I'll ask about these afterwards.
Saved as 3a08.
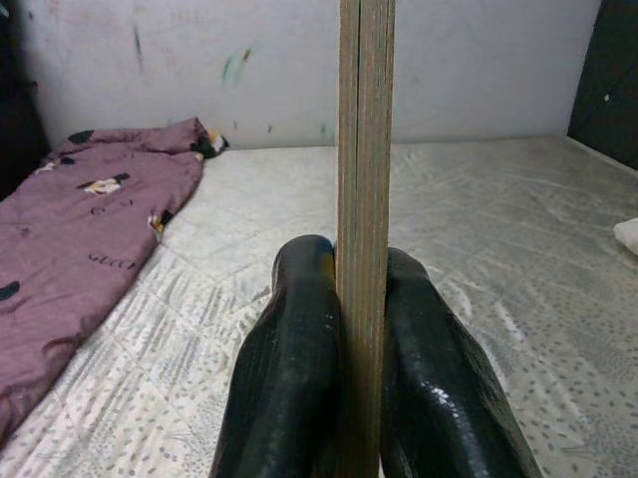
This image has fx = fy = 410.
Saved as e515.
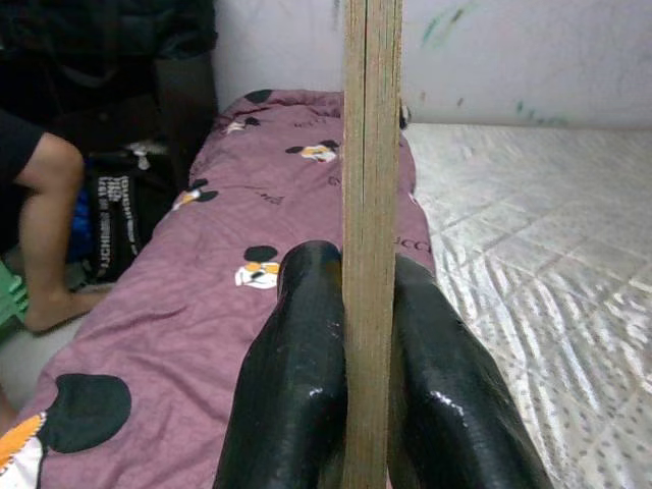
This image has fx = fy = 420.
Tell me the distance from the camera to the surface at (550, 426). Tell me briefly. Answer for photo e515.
Somewhere near 44.4 centimeters.
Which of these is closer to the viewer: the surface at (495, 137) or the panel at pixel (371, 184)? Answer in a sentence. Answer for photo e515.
The panel at pixel (371, 184) is closer.
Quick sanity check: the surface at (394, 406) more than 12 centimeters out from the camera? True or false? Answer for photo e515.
False.
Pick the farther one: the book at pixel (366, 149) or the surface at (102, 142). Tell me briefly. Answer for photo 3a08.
the surface at (102, 142)
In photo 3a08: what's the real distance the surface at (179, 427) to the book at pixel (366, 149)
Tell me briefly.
Roughly 50.8 centimeters.
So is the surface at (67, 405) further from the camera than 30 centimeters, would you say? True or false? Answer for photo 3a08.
True.
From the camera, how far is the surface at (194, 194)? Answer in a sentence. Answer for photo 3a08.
It's 108.8 centimeters away.
